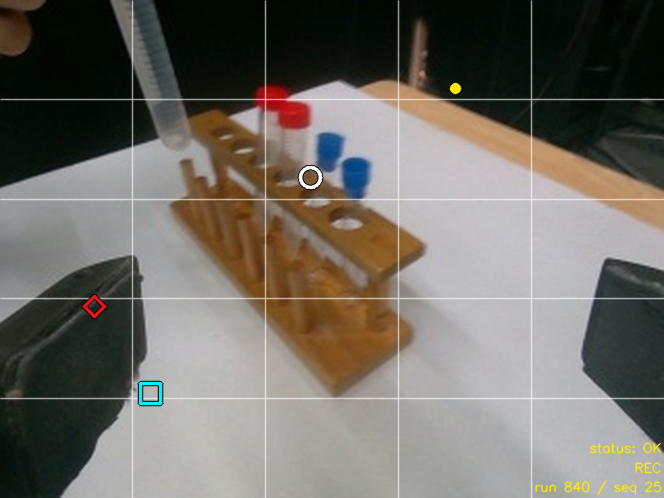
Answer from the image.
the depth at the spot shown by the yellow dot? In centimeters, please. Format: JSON {"estimate_cm": 159.3}
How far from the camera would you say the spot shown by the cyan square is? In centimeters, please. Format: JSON {"estimate_cm": 27.7}
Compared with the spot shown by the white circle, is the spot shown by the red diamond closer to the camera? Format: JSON {"estimate": true}
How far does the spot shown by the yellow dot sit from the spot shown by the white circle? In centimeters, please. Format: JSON {"estimate_cm": 146.2}
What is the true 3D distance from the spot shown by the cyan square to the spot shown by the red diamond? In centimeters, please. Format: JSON {"estimate_cm": 23.7}
